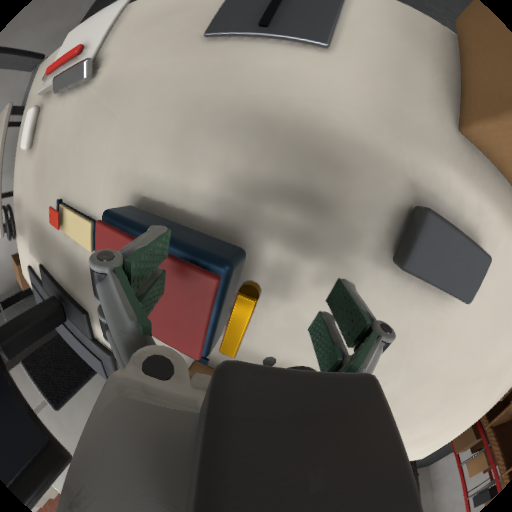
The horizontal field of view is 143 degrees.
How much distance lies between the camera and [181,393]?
3.6 centimetres

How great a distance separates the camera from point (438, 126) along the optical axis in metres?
0.114

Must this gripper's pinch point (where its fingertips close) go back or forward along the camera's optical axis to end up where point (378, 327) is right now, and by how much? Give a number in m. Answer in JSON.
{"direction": "back", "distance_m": 0.047}

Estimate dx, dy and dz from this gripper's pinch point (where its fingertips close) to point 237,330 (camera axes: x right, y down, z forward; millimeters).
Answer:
(-7, 31, 0)

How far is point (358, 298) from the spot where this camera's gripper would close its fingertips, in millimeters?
71

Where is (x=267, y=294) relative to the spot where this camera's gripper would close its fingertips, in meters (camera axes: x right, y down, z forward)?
(0.017, 0.019, 0.073)

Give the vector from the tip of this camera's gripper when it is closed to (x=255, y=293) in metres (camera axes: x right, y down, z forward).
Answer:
(0.005, 0.003, -0.009)

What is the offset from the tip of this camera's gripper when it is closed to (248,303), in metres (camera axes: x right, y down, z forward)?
(0.001, 0.009, -0.009)

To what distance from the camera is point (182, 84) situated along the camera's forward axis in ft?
0.519

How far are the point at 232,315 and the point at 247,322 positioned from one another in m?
0.011

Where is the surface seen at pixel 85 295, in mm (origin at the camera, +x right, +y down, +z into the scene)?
(-344, 80, 308)

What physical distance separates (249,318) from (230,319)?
1.4 centimetres

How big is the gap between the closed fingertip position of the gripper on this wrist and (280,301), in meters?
0.082

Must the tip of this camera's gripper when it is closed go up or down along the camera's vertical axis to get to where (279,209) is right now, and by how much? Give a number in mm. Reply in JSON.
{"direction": "up", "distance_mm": 62}

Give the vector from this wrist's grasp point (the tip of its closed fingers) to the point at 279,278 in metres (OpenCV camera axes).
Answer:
(0.028, 0.001, 0.065)

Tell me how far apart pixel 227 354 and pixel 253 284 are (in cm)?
6.4

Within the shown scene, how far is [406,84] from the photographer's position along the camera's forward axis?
0.358 ft

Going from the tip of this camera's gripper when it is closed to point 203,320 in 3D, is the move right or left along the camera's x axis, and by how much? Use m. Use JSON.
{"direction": "left", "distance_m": 0.038}

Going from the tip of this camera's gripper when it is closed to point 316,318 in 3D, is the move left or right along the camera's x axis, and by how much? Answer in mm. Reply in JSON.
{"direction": "right", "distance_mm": 50}

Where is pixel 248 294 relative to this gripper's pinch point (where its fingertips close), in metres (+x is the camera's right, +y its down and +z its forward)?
(0.001, 0.003, -0.008)
